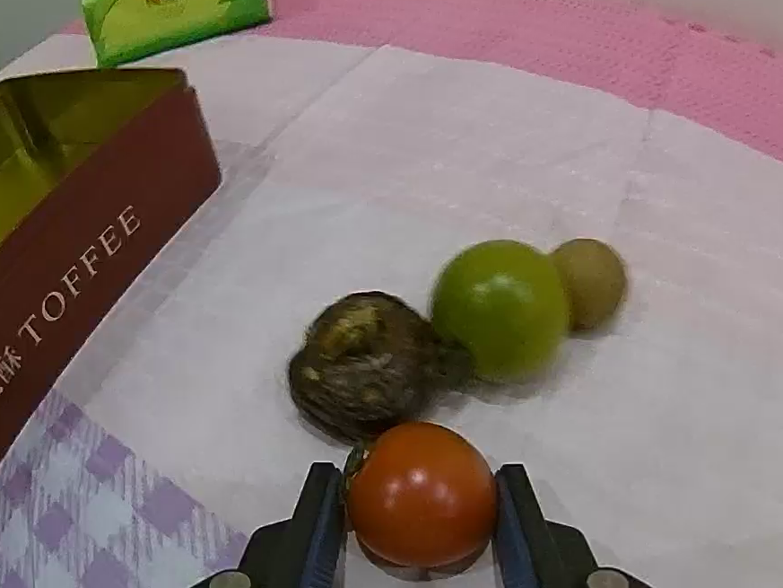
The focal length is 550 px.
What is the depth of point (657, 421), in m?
0.137
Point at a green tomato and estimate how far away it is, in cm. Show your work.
Pixel: (500, 301)
Opposite edges: (457, 256), (553, 357)
Size in pixels = sqrt((553 - 457)**2 + (357 - 256)**2) = 139 px
True size ~ 3.4 cm
Distance from the camera = focal length * true size / size in pixels = 550 * 3.4 / 139 = 13.5 cm
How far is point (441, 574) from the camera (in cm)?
11.7
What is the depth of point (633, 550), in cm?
11.7
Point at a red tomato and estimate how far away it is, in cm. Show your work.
Pixel: (421, 499)
Opposite edges: (364, 462), (489, 538)
Size in pixels = sqrt((489 - 364)**2 + (538 - 462)**2) = 146 px
True size ~ 3.0 cm
Distance from the camera = focal length * true size / size in pixels = 550 * 3.0 / 146 = 11.3 cm
